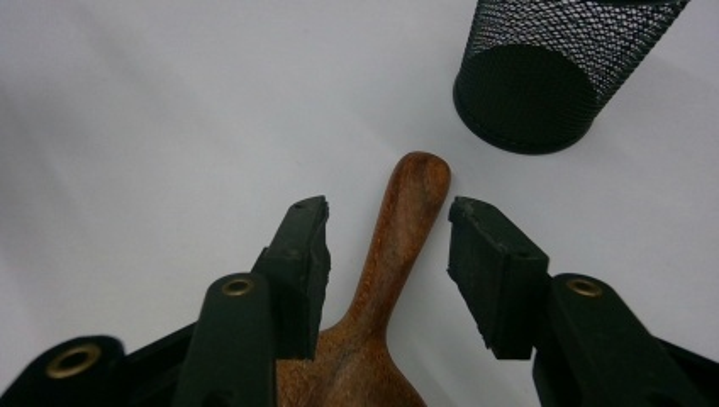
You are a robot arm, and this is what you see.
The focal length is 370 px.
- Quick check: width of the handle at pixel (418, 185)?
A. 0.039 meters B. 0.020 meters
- B
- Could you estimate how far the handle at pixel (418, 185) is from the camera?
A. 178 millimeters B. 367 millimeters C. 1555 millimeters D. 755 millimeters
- A
